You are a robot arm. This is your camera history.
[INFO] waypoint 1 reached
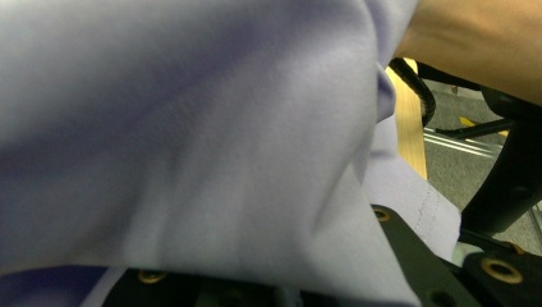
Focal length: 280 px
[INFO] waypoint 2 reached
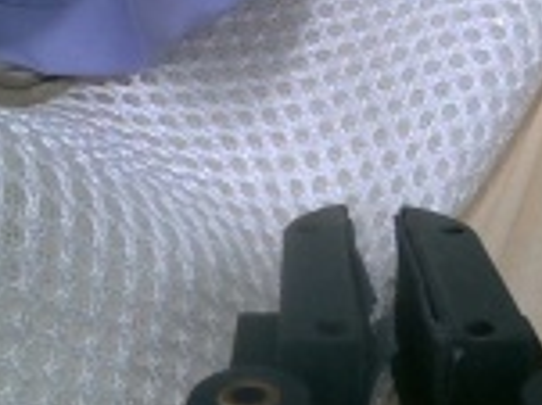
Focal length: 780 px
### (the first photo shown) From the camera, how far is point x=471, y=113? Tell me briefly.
From where the picture was taken, point x=471, y=113 is about 1471 millimetres away.

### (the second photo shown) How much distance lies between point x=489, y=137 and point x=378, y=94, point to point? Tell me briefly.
As the crow flies, point x=489, y=137 to point x=378, y=94 is 22 millimetres.

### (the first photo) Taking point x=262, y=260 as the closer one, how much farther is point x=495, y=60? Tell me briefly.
The front-to-back separation from point x=262, y=260 back to point x=495, y=60 is 132 millimetres.

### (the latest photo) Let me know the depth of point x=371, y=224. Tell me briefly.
The distance between the lens and point x=371, y=224 is 106 millimetres.

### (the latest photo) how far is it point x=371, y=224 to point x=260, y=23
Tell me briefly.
Point x=371, y=224 and point x=260, y=23 are 38 millimetres apart.

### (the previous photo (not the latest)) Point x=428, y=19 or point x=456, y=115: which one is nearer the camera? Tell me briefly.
Out of point x=428, y=19 and point x=456, y=115, closest to the camera is point x=428, y=19.

